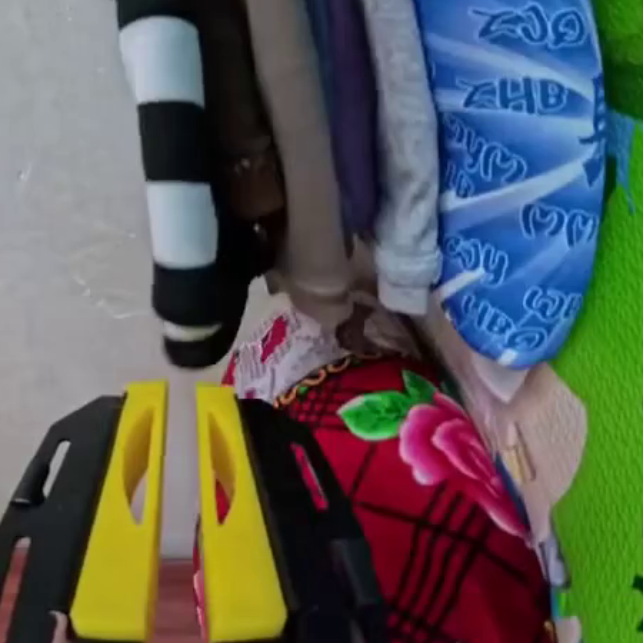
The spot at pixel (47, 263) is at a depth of fifty-two centimetres.
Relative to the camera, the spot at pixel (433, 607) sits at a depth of twenty-two centimetres.
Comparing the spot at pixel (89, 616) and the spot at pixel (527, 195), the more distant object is the spot at pixel (527, 195).
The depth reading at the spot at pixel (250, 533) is seven centimetres.
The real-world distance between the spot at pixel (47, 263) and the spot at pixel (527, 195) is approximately sixty-two centimetres.
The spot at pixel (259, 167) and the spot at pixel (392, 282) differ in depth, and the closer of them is the spot at pixel (259, 167).
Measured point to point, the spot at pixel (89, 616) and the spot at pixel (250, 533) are three centimetres apart.
